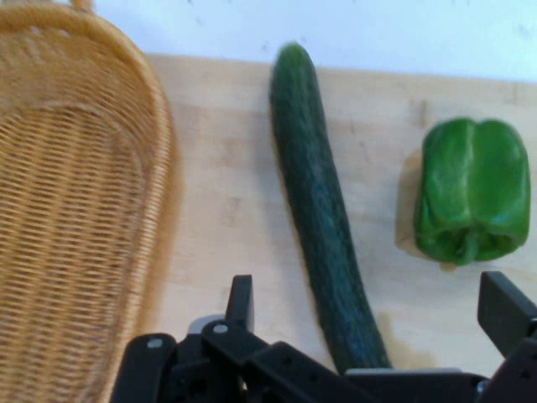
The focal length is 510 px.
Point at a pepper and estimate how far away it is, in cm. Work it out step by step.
Location: (469, 196)
Edges: (469, 262), (477, 122)
Apparent span = sqrt((477 - 469)**2 + (262 - 122)**2) = 140 px
True span ~ 8.6 cm
Distance = focal length * true span / apparent span = 510 * 8.6 / 140 = 31.3 cm
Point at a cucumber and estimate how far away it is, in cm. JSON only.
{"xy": [321, 210], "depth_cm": 33.2}
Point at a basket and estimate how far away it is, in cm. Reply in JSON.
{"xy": [75, 210], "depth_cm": 39.0}
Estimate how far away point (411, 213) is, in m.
0.354
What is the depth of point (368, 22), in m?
0.416
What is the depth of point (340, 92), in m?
0.395
